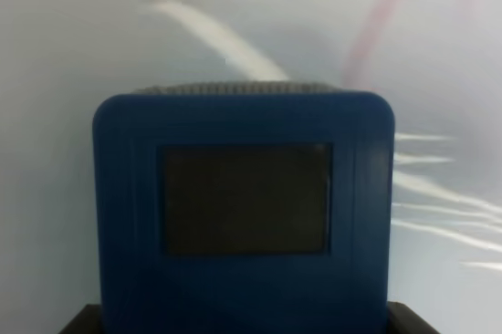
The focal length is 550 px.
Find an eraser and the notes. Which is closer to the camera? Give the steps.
Eraser: at (244, 229), depth ≈ 10.6 cm
Notes: at (371, 40), depth ≈ 12.7 cm
Comparison: 10.6 < 12.7
Closer to the camera: eraser
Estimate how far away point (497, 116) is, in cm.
13.2
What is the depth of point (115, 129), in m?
0.102
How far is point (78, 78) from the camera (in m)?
0.126
